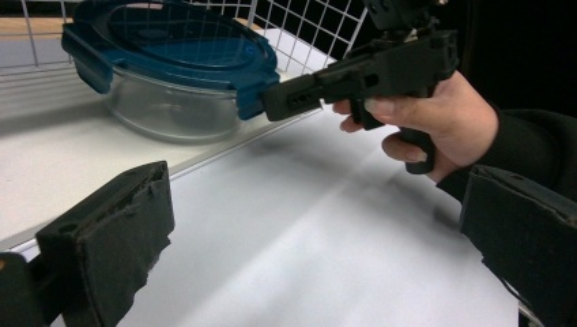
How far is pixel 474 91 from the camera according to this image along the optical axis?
0.717ft

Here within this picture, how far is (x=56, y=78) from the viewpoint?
0.809ft

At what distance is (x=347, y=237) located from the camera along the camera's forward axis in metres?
0.238

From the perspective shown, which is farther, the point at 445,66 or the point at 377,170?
the point at 377,170

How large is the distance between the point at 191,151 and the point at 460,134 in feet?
0.668

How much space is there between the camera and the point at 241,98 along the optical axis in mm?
208

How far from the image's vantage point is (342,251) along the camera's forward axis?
22.5cm

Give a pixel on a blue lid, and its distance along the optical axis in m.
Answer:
[170, 64], 0.200 m

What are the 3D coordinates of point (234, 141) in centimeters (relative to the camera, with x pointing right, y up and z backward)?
(-4.7, 2.0, -26.6)

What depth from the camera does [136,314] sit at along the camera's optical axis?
0.151m

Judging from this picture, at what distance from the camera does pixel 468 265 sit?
0.849 ft

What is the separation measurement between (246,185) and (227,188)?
16 mm

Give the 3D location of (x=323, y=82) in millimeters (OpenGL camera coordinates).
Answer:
(25, 55, -203)

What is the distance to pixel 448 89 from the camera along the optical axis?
212mm

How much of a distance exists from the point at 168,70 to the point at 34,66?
5.86 inches

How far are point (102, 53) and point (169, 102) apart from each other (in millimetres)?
49

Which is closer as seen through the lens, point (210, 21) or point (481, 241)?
point (481, 241)

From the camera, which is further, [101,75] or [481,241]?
[101,75]
